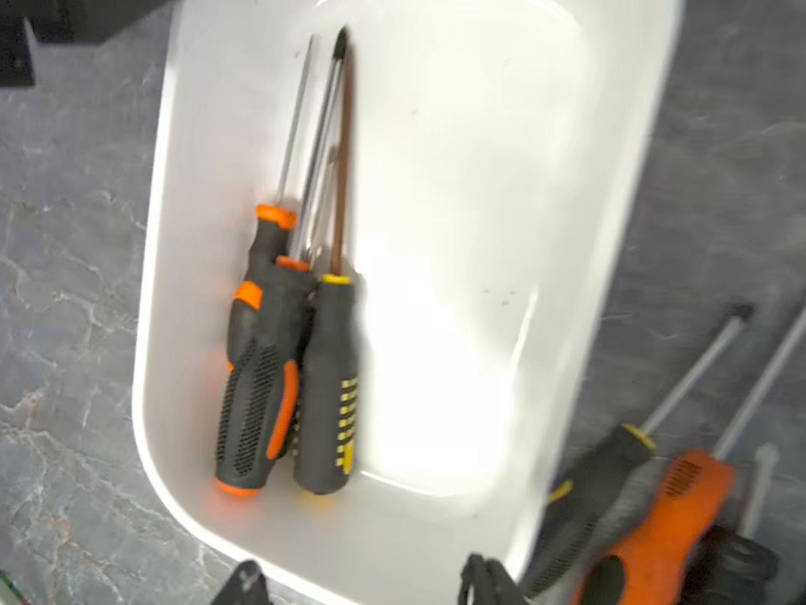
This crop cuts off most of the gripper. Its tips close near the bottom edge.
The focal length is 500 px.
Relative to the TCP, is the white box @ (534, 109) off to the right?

yes

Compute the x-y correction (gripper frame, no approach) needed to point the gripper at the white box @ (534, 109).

Shift 68 millimeters to the right and 66 millimeters up.

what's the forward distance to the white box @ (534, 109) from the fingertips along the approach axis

155 millimeters or so.

